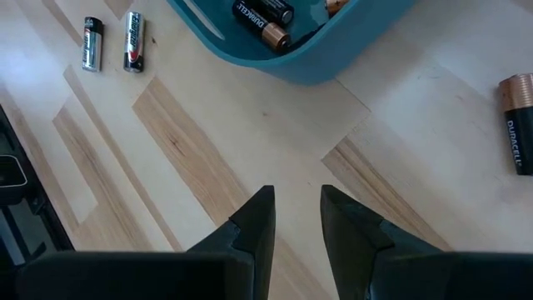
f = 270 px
**Find the gripper displacement, left-right and up-down in the camera view, that aligns it with the darker teal bin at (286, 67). Tell me briefly.**
Go 3 millimeters to the left and 49 millimeters up.

**From the wrist cam's point of view, where is the dark duracell battery at (517, 86) relative to the gripper's aim, horizontally and vertically? Tell me briefly.**
Shift 110 millimeters to the right and 40 millimeters up.

